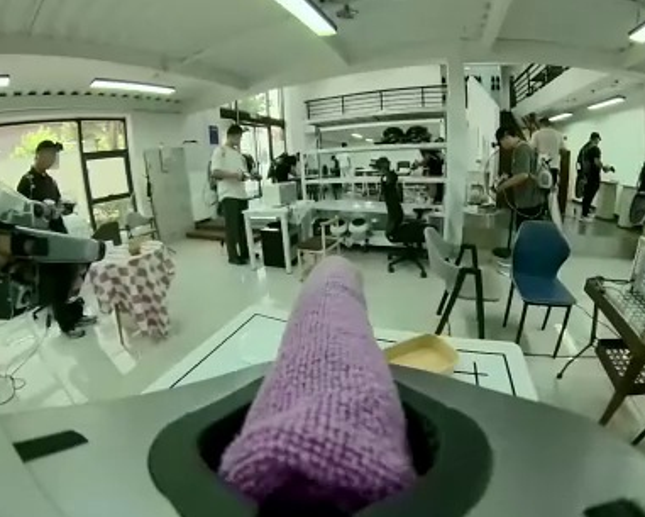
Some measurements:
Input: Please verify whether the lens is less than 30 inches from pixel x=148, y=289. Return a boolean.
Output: false
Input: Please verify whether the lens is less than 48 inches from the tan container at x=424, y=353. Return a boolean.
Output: true
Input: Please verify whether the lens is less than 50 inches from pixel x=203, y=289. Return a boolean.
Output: false
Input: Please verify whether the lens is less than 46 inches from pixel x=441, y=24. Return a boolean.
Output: false
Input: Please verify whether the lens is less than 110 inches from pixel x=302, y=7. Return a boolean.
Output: true
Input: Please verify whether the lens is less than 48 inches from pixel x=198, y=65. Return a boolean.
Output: false
